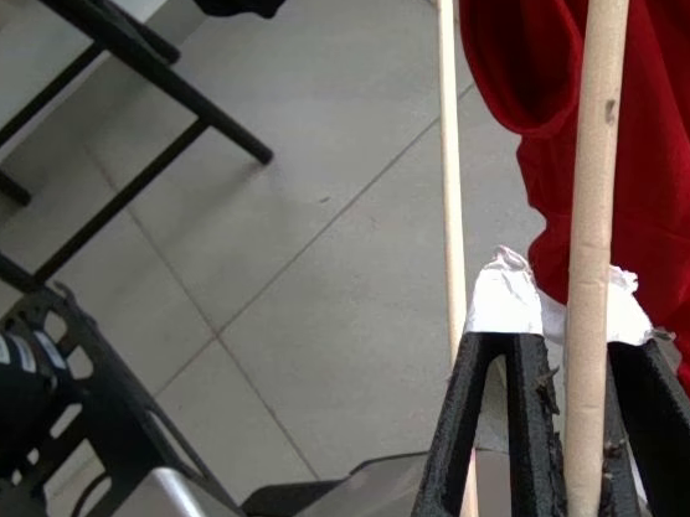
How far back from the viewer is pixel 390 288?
3.664 ft

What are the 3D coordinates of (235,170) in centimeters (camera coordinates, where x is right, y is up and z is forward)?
(-17.2, 14.2, 138.3)

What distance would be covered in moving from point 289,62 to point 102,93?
0.387 meters

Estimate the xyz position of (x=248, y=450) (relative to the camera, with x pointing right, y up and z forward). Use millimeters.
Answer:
(-128, -265, 1130)

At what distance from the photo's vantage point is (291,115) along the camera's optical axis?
4.493 ft

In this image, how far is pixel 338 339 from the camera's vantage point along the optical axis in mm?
1127

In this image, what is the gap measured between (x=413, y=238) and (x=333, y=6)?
510 millimetres

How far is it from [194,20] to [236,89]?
214 millimetres

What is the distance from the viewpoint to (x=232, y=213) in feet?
4.405

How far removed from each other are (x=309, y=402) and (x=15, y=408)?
1.797 feet

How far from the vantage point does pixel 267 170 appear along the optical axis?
1343 mm

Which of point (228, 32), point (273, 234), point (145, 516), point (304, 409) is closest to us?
point (145, 516)

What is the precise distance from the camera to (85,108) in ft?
5.235

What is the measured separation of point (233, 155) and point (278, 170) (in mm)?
107

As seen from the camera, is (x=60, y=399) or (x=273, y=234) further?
(x=273, y=234)

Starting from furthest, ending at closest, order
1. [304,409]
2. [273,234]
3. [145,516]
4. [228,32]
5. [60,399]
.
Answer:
[228,32]
[273,234]
[304,409]
[60,399]
[145,516]

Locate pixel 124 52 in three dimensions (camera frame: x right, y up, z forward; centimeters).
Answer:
(-28.2, 26.9, 114.6)

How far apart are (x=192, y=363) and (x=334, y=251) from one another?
0.900 ft

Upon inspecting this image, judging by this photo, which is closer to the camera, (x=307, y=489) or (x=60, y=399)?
(x=60, y=399)

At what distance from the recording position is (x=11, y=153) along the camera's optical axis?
1.580 metres

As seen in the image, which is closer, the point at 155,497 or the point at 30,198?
the point at 155,497

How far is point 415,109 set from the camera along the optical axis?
1.232 meters

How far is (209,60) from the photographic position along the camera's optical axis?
5.064 ft
